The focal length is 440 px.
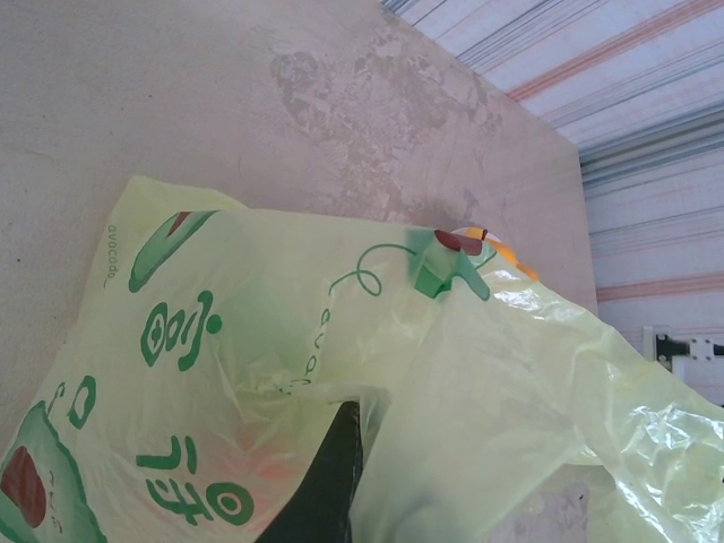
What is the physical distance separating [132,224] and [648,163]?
0.844 metres

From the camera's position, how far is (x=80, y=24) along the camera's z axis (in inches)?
10.68

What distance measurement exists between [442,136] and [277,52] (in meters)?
0.227

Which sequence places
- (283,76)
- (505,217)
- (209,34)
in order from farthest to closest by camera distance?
(505,217) → (283,76) → (209,34)

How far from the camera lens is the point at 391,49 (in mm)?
483

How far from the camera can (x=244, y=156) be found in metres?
0.336

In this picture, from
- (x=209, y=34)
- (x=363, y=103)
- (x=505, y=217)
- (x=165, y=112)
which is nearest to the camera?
(x=165, y=112)

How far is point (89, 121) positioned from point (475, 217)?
16.35 inches

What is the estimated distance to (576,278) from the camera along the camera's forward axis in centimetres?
72.1

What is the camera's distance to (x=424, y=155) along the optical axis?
491 millimetres

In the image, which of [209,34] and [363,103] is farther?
[363,103]

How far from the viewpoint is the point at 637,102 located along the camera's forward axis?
0.679 m

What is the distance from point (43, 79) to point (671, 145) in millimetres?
875

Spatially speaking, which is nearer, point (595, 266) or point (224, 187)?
point (224, 187)

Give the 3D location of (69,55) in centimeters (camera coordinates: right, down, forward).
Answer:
(-17.4, -12.9, 26.4)

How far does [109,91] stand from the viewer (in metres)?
0.276

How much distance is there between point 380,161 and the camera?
0.440 metres

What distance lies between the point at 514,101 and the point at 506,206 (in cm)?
18.9

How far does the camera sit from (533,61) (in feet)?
1.926

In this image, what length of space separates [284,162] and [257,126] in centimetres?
3.5

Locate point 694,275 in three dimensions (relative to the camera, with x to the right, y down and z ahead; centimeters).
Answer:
(54.6, 1.1, 70.7)

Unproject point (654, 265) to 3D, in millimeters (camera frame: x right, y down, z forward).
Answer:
(510, -6, 749)

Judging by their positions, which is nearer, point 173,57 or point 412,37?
point 173,57
